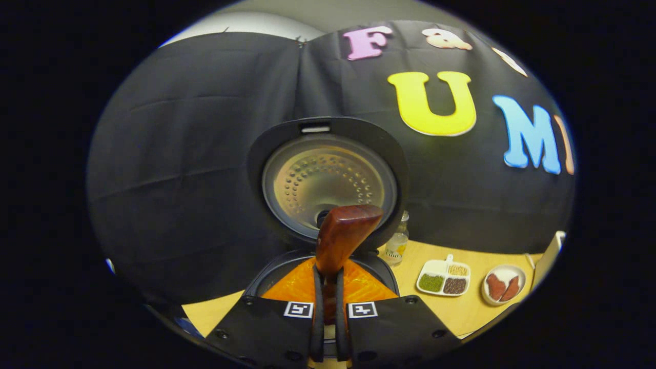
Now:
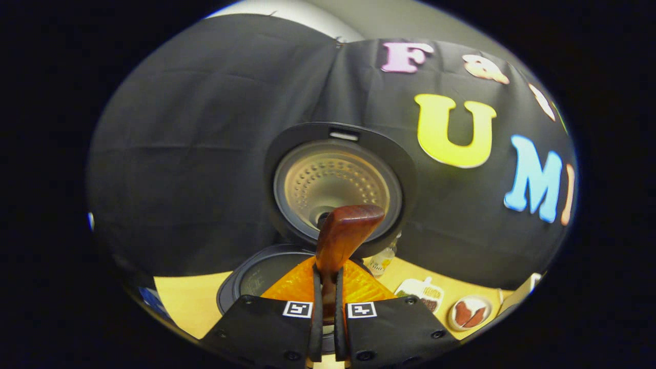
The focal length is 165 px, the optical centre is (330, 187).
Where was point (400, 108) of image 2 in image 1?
[375, 92]
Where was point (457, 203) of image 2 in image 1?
[458, 174]
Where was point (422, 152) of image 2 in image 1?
[408, 129]
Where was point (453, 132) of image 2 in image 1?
[434, 104]
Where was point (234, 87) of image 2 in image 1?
[208, 108]
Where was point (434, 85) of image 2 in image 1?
[403, 63]
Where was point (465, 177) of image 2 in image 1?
[458, 145]
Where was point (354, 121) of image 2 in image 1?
[334, 115]
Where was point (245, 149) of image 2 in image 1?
[235, 166]
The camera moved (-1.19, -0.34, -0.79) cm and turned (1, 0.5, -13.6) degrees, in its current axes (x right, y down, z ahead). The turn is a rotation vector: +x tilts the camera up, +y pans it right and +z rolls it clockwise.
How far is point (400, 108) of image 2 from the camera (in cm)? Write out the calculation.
Match in image 1: (375, 92)
Lens distortion: too large to triangulate
Estimated depth ≈ 55.6 cm
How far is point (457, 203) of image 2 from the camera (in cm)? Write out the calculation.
Match in image 1: (458, 174)
Lens distortion: too large to triangulate
Estimated depth ≈ 45.1 cm
